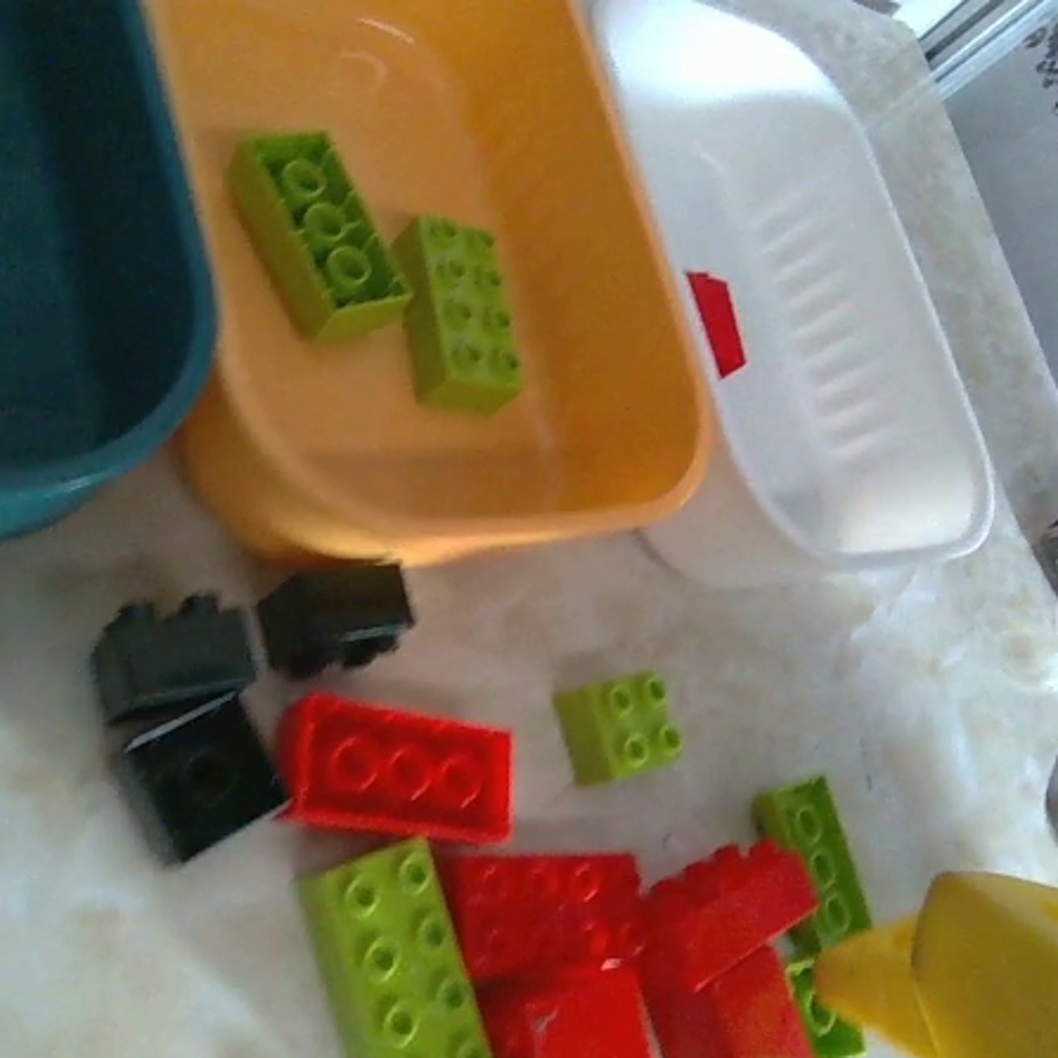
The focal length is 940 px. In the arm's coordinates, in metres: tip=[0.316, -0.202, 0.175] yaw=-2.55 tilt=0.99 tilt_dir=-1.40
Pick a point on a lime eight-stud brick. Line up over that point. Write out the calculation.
Lime eight-stud brick: at (377, 912)
Where the gripper would land: (82, 948)
Offset right in the picture ≈ 0.067 m
Offset up in the picture ≈ 0.009 m
Picture right, in the arm's axes = (cos(yaw), sin(yaw)) = (cos(-2.55), sin(-2.55)) = (-0.830, -0.558)
Picture up, in the arm's axes = (-sin(yaw), cos(yaw)) = (0.558, -0.830)
Move = offset right × picture right + offset up × picture up = 0.067 × (-0.830, -0.558) + 0.009 × (0.558, -0.830) = (-0.051, -0.045) m
Target = tip + move = (0.316, -0.202) + (-0.051, -0.045) = (0.265, -0.247) m
Length of the move = √((-0.051)² + (-0.045)²) = 0.068 m
Already lined up (within 0.02 m)? 0.068 ≥ 0.02, so no
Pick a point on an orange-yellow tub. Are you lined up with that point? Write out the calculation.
Orange-yellow tub: at (467, 107)
Where the gripper would land: (82, 948)
Offset right in the picture ≈ 0.090 m
Offset up in the picture ≈ 0.310 m
Picture right, in the arm's axes = (cos(yaw), sin(yaw)) = (cos(-2.55), sin(-2.55)) = (-0.830, -0.558)
Picture up, in the arm's axes = (-sin(yaw), cos(yaw)) = (0.558, -0.830)
Move = offset right × picture right + offset up × picture up = 0.090 × (-0.830, -0.558) + 0.310 × (0.558, -0.830) = (0.098, -0.308) m
Target = tip + move = (0.316, -0.202) + (0.098, -0.308) = (0.414, -0.510) m
Length of the move = √(0.098² + (-0.308)²) = 0.323 m
Lined up (within 0.02 m)? 0.323 ≥ 0.02, so no
